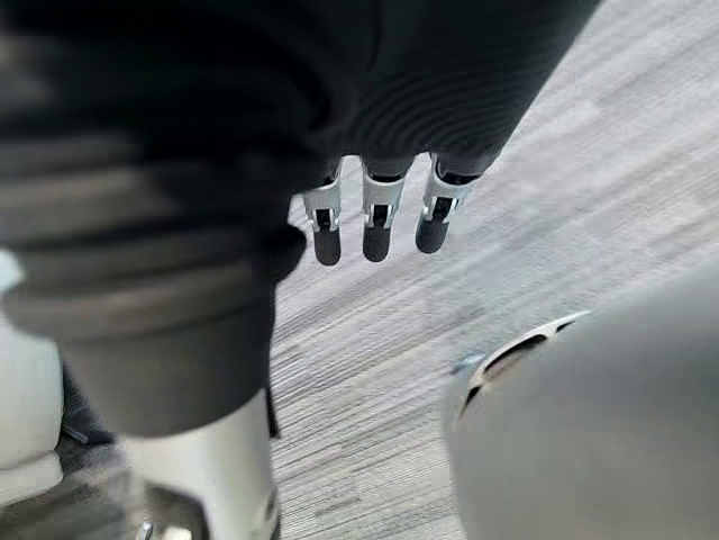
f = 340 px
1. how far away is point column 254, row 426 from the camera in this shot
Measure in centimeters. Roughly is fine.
about 7 cm
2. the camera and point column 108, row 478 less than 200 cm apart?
yes
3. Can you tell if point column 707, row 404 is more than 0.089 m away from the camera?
yes
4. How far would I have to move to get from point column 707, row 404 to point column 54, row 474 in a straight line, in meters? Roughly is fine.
about 0.87 m
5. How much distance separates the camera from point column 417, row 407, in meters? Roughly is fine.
about 0.54 m
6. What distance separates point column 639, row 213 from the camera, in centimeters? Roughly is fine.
about 46 cm
